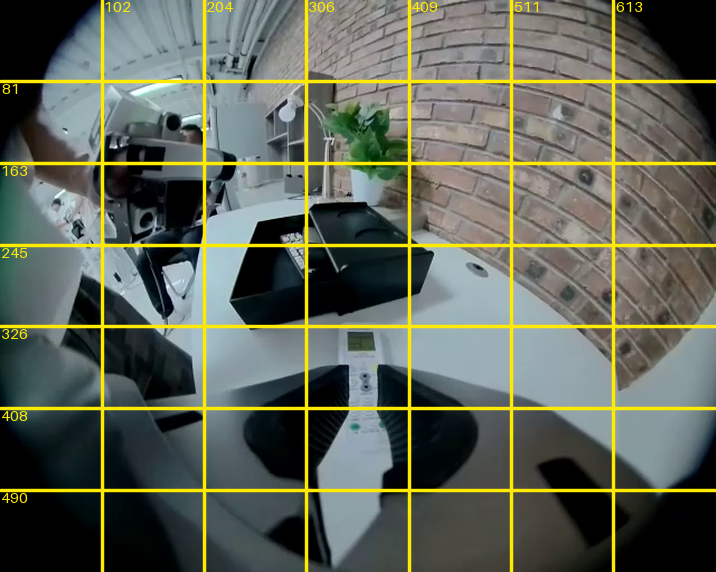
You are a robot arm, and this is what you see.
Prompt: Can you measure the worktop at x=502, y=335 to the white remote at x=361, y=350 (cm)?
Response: Around 22.9 cm, point to point.

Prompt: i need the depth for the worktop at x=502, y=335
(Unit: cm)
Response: 22.0 cm or so.

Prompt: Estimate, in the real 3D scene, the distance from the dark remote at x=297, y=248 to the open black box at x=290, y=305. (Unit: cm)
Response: Looks like 14.0 cm.

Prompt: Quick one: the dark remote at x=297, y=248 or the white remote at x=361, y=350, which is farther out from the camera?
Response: The dark remote.

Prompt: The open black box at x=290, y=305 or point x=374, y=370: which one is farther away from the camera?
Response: Looks like the open black box at x=290, y=305.

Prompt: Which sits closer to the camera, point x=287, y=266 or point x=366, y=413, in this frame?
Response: Point x=366, y=413 is in front.

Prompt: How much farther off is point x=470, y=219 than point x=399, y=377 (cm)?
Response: I'd say 29.3 cm.

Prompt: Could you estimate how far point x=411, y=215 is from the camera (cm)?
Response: It's about 45.2 cm away.

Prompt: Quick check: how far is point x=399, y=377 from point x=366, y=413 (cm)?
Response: I'd say 7.1 cm.

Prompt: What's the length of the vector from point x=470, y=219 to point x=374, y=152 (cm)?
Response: I'd say 29.4 cm.

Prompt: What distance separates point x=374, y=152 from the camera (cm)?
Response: 33.1 cm.

